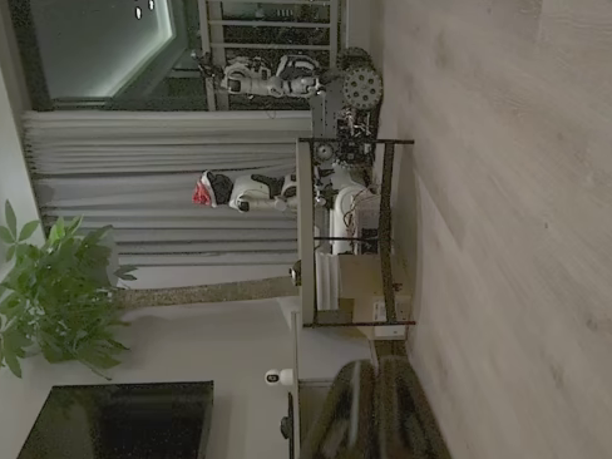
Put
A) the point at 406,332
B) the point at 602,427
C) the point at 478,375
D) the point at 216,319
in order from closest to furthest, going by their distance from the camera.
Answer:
1. the point at 602,427
2. the point at 478,375
3. the point at 406,332
4. the point at 216,319

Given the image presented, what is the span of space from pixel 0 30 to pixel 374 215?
8.043 feet

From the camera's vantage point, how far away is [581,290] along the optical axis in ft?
3.472

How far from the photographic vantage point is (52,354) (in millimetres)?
3475

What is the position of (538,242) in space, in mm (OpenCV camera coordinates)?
(479, 28, 1252)

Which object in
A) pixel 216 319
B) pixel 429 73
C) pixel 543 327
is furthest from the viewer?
pixel 216 319

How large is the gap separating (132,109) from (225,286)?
156.0 centimetres

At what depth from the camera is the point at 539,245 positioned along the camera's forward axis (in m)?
1.238

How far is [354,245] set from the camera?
295.6 centimetres

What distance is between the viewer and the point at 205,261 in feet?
13.361

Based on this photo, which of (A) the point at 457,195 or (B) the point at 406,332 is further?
(B) the point at 406,332

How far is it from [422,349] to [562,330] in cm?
132.8

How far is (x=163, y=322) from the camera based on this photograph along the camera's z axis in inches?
141.34

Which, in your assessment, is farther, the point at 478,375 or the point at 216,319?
the point at 216,319

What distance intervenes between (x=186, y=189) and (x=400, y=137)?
166.8 cm

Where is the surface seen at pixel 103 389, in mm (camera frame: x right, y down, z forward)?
(-982, 788, 3127)

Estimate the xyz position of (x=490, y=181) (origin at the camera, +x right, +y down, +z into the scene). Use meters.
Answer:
(0.470, -0.121, 1.564)

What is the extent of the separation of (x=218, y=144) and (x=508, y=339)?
2786 millimetres

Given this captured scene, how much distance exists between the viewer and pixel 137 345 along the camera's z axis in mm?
3427

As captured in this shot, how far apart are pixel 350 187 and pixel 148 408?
60.78 inches

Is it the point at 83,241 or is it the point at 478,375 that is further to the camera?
the point at 83,241

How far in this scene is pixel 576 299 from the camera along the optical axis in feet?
3.542

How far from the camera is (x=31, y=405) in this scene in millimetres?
3107
